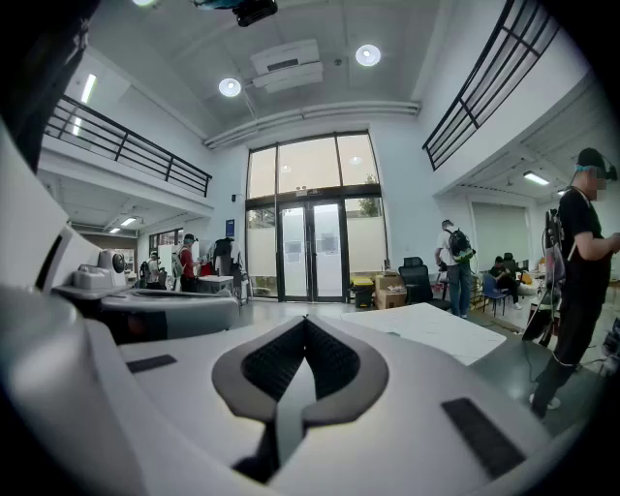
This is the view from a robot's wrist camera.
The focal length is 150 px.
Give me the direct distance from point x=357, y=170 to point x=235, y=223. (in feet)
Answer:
11 ft
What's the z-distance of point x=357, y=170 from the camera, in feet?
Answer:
11 ft
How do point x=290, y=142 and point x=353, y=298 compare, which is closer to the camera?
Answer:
point x=353, y=298
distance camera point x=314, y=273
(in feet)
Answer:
11 ft
